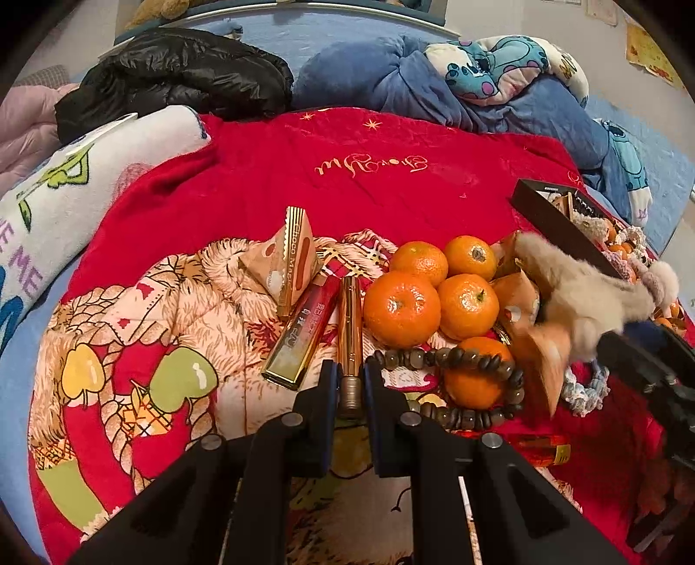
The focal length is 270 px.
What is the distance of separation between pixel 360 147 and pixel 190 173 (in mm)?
245

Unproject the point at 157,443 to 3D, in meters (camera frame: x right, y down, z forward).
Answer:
(-0.088, 0.067, 0.085)

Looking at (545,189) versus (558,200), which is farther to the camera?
(545,189)

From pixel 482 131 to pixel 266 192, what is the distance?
650 mm

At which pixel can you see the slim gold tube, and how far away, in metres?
(349, 321), 0.137 metres

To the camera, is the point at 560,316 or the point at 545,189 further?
the point at 545,189

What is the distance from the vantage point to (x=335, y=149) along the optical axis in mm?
337

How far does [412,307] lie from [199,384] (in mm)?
114

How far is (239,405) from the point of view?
0.359 ft

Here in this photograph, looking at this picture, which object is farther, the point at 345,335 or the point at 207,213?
the point at 207,213

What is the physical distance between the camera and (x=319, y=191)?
0.24 meters

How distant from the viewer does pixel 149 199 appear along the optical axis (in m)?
0.19

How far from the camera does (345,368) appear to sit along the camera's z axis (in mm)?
120

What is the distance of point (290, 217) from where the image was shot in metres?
0.14

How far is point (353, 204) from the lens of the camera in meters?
0.23

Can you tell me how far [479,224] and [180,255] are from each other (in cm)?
26.5

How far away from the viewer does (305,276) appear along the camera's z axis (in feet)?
0.50

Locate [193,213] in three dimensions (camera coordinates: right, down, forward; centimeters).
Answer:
(-13.8, -7.6, 20.0)
